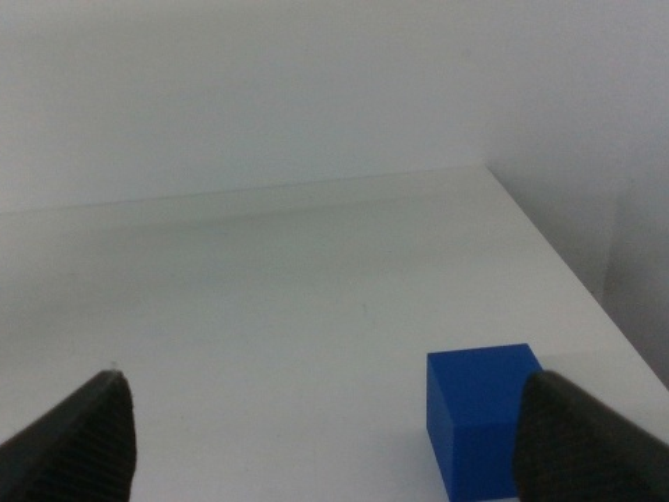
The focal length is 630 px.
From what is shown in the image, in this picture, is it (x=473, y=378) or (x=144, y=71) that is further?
(x=144, y=71)

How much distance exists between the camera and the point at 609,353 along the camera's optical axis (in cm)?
39.0

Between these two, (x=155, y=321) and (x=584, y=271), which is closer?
(x=155, y=321)

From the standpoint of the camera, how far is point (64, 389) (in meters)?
0.38

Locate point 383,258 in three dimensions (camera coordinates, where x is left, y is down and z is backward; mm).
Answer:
(-39, 6, -505)

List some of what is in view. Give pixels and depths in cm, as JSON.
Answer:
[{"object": "blue cube", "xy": [482, 416], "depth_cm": 27.3}]

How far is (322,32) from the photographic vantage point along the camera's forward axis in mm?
566

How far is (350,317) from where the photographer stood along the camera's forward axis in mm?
436

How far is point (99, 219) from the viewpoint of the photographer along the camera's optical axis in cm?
60.2

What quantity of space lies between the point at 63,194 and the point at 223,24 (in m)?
0.24

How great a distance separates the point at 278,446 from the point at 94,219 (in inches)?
14.33

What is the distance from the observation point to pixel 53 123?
58.2cm

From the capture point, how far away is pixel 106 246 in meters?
0.55

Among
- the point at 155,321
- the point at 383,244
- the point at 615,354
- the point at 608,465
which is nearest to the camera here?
the point at 608,465

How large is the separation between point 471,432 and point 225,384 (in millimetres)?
165

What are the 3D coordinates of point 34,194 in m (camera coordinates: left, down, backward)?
(0.303, -0.057, -0.615)

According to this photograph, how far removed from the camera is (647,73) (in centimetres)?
60.4

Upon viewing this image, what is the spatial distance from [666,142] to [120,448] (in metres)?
0.60
